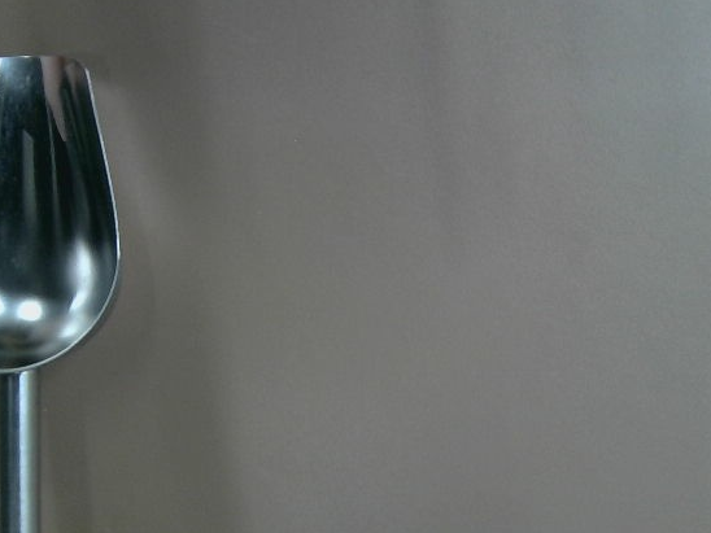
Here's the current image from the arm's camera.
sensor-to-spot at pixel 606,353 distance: 312 millimetres
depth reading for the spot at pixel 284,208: 299 millimetres
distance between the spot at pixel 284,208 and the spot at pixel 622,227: 171 millimetres
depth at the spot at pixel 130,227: 298 millimetres
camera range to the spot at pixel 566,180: 303 millimetres
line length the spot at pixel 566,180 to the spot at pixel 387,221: 92 millimetres
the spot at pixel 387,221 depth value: 301 millimetres
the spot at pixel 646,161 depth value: 303 millimetres
